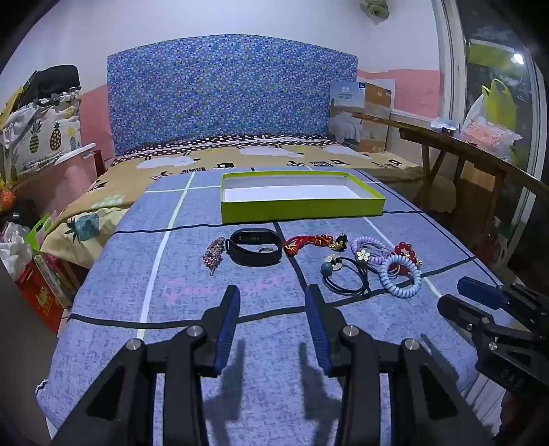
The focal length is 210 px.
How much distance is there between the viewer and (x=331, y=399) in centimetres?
10.8

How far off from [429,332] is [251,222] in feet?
0.884

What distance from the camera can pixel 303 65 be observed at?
1206 mm

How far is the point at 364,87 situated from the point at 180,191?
1339mm

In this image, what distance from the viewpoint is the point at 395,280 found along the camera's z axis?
0.689ft

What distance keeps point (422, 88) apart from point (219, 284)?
1699mm

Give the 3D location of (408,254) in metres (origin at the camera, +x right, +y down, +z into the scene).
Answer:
(0.173, 0.023, 0.227)

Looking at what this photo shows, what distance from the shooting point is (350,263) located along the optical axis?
0.777 ft

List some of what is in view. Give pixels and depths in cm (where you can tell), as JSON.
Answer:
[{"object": "light-blue coil tie", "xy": [401, 274]}, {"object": "black band", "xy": [254, 251]}, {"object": "empty lime-green box", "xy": [302, 209], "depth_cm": 30.9}, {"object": "red cord charm", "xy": [314, 239]}, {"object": "blue patterned headboard", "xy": [226, 90], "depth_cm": 118.9}, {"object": "purple coil tie", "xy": [370, 247]}]

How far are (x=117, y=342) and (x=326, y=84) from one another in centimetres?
186.1

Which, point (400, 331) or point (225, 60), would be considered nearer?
point (400, 331)

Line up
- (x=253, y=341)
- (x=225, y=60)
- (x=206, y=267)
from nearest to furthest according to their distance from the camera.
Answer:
1. (x=253, y=341)
2. (x=206, y=267)
3. (x=225, y=60)

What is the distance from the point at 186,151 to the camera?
1103 millimetres

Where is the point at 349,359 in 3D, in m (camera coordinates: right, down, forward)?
(0.029, 0.045, 0.064)

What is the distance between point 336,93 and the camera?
4.239ft

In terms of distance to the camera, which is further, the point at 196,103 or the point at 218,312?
the point at 196,103

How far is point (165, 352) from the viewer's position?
0.067m

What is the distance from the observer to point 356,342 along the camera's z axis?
2.66 inches
